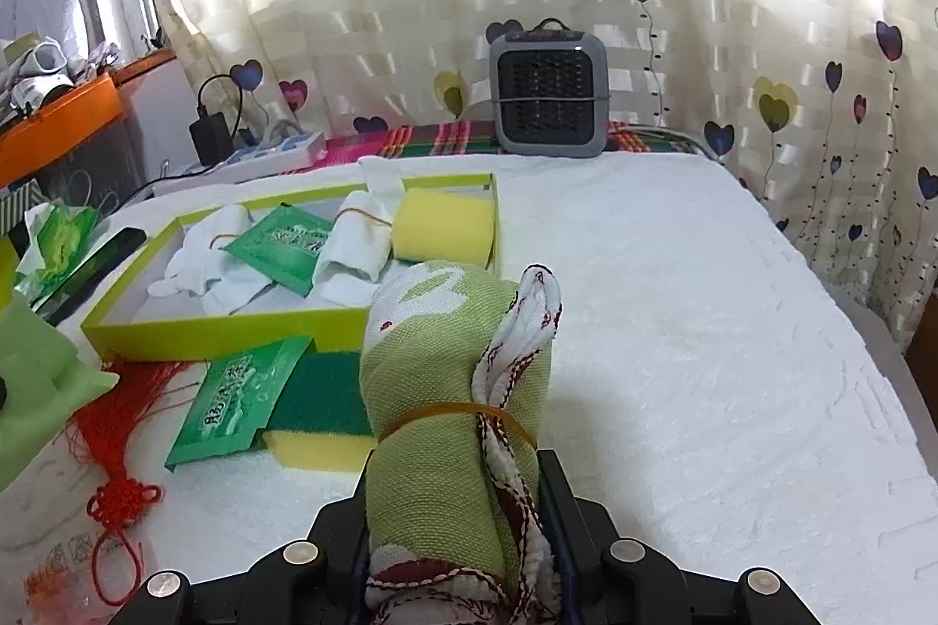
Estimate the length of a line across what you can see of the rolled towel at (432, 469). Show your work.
Actual span ≈ 3.8 cm
Edge pixels: (365, 471), (538, 466)
Span in the image = sqrt((538 - 365)^2 + (471 - 466)^2) = 173 px
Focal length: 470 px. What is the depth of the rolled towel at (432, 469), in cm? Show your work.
Distance = focal length * actual span / span in the image = 470 * 3.8 / 173 = 10.3 cm
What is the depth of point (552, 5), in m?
0.428
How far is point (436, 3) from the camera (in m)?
0.449
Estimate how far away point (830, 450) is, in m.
0.160
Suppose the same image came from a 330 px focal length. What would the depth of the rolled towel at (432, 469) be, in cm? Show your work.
Distance = focal length * actual span / span in the image = 330 * 3.8 / 173 = 7.2 cm
